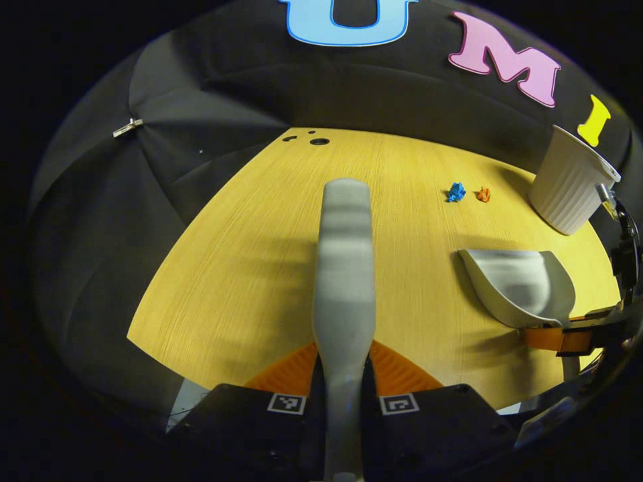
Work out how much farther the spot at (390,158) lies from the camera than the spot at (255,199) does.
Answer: 9.4 cm.
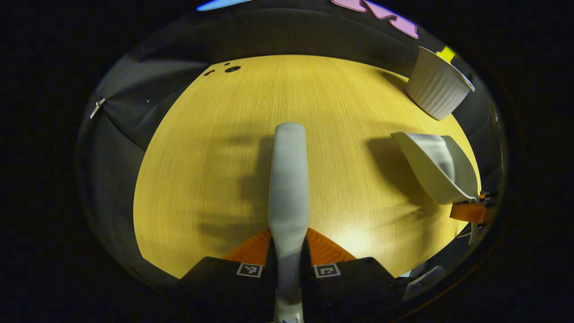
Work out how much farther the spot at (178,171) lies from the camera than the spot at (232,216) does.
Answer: 3.1 cm.
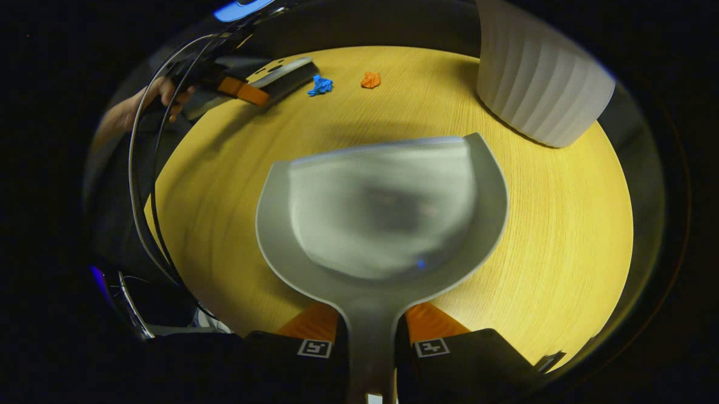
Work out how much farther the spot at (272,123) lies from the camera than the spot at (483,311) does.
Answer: 15.5 cm.
